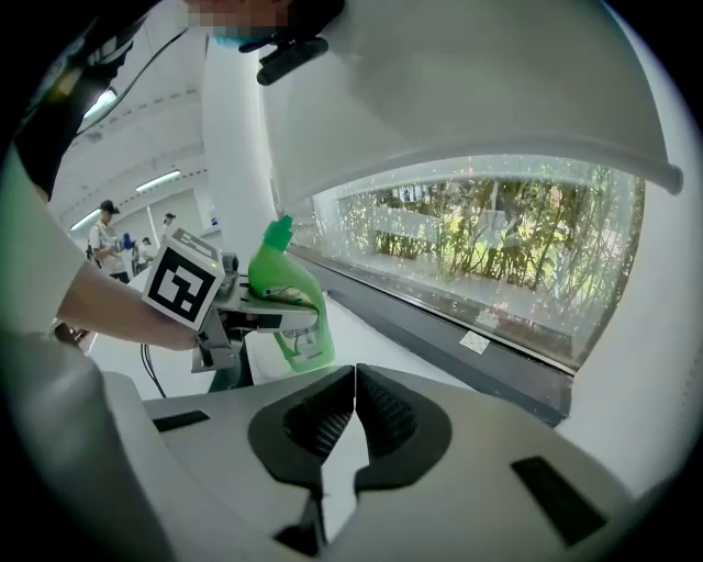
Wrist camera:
distance camera to point (279,245) - 19.0 cm
camera range to point (459,360) - 21.8 cm
farther from camera (point (213,338) vs point (483,316)) - Point (483,316)
depth reading for point (480,291) - 31.3 cm
point (435,313) compared to point (248,246), nearer - Point (435,313)
